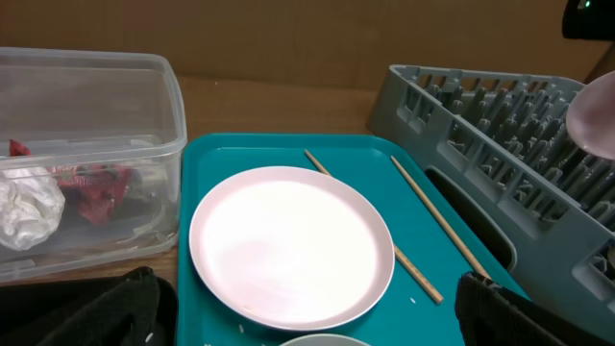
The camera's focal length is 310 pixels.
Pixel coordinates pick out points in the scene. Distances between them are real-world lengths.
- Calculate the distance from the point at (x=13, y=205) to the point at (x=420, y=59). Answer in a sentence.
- The actual distance between the point at (x=13, y=205) and the point at (x=420, y=59) is close to 668 millimeters.
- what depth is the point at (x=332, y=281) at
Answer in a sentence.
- The camera sees the point at (x=332, y=281) at a depth of 270 millimeters.
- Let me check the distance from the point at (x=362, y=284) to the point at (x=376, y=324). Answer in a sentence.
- Measured point to point, the point at (x=362, y=284) and the point at (x=376, y=324) are 34 millimeters apart.
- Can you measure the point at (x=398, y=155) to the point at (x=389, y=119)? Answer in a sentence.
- The segment joining the point at (x=398, y=155) and the point at (x=389, y=119) has a length of 66 millimeters.
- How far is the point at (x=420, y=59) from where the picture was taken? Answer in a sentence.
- Along the camera's viewing axis, the point at (x=420, y=59) is 646 millimeters out.
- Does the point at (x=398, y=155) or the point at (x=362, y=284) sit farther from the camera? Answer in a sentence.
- Comparing the point at (x=362, y=284) and the point at (x=398, y=155), the more distant object is the point at (x=398, y=155).
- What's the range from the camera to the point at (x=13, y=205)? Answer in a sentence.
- From the viewpoint of this photo, the point at (x=13, y=205) is 221 millimeters away.
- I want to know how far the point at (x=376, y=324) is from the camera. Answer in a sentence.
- In this image, the depth of the point at (x=376, y=324) is roughly 250 millimeters.
